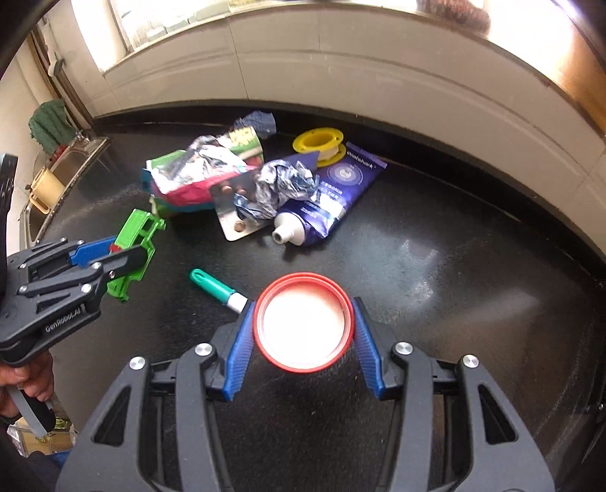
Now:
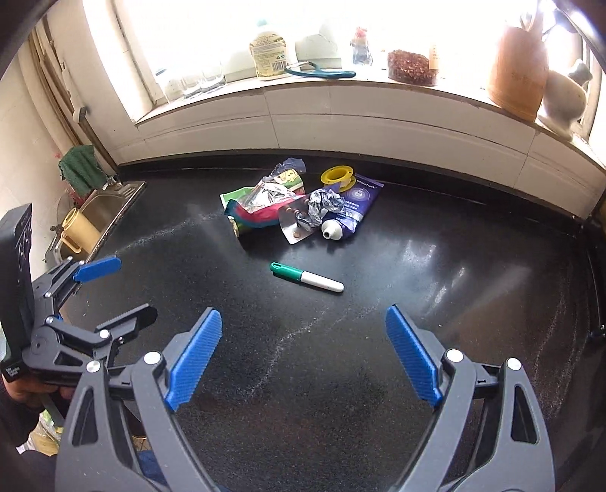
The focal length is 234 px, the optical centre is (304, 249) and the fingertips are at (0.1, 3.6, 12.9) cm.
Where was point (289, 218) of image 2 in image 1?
[229, 201]
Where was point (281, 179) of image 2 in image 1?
[231, 141]
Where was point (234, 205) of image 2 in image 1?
[151, 177]
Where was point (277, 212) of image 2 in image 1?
[209, 191]
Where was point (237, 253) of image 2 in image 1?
[162, 242]
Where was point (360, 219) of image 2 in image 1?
[339, 216]
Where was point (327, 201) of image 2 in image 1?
[286, 183]
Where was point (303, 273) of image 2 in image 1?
[232, 296]
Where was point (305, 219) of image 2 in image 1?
[247, 208]
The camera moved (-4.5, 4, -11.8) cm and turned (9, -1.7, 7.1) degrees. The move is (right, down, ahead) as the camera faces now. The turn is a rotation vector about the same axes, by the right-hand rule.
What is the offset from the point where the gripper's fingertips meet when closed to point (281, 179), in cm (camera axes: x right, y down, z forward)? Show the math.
In image 1: (231, 141)
Lens distortion: too large to triangulate
Depth ~ 34.8 cm
Right of the camera ~ -3.4 cm
Down from the camera ~ -10.6 cm
From the fingertips = (right, down, depth) - fingertips = (-3.4, -10.6, 34.8) - (0.1, 3.6, 12.9) = (-3.5, -14.2, 21.9) cm
Between the fingers? no
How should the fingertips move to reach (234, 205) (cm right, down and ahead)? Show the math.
In image 1: (151, 177)
Lens distortion: too large to triangulate
Depth ~ 30.2 cm
Right of the camera ~ -9.4 cm
Down from the camera ~ -5.9 cm
From the fingertips = (right, down, depth) - fingertips = (-9.4, -5.9, 30.2) - (0.1, 3.6, 12.9) = (-9.5, -9.5, 17.3) cm
Between the fingers? no
